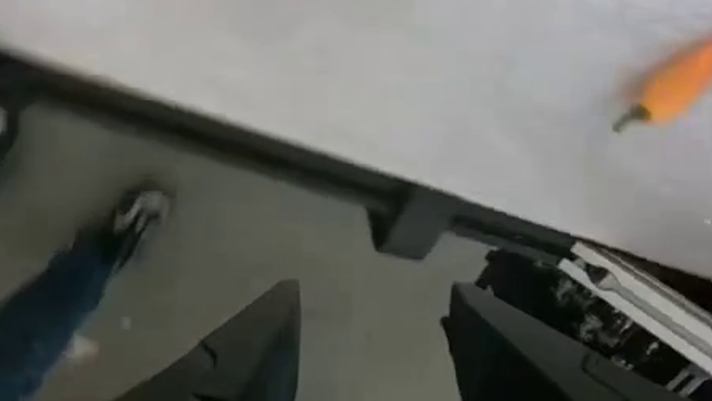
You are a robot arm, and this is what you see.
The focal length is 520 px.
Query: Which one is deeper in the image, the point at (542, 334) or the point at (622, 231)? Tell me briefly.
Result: The point at (622, 231) is the more distant one.
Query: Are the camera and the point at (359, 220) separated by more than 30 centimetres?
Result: yes
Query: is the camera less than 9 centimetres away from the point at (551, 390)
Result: yes
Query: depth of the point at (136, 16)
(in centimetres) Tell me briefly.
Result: 18.4 centimetres.
